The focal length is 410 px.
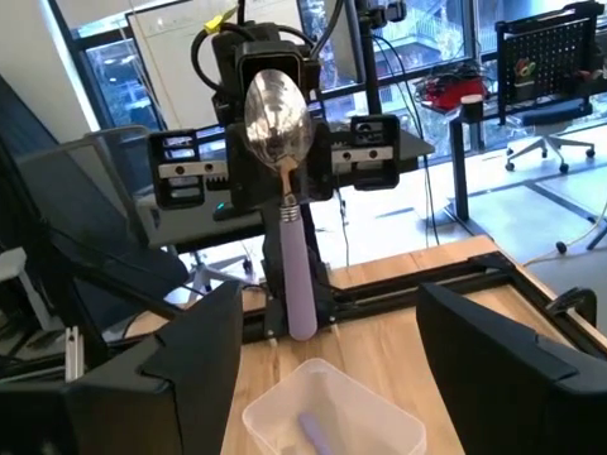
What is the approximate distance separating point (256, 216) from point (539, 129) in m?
3.124

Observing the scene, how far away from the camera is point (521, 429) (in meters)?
0.066

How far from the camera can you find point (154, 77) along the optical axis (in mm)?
2860

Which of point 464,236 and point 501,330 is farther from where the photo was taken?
point 464,236

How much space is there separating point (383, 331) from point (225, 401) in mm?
609

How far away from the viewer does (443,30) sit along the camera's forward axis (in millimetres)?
3351

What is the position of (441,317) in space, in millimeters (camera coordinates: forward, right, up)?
(92, 31, -20)

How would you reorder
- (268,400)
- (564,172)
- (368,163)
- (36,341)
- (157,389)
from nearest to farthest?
(157,389), (368,163), (268,400), (36,341), (564,172)

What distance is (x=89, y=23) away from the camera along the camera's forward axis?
3124 mm

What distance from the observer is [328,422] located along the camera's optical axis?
51.9 centimetres

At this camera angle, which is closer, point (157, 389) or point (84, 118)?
point (157, 389)

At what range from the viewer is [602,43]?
2.110 m

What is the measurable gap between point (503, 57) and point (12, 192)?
212.4 cm

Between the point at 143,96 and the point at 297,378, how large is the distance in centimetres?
330.8

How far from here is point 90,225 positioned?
1.910 metres

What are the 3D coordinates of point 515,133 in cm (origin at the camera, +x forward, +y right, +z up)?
(361.6, 187.7, 83.4)

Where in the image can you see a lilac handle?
(297, 272)

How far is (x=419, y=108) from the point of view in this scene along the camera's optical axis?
3035 millimetres
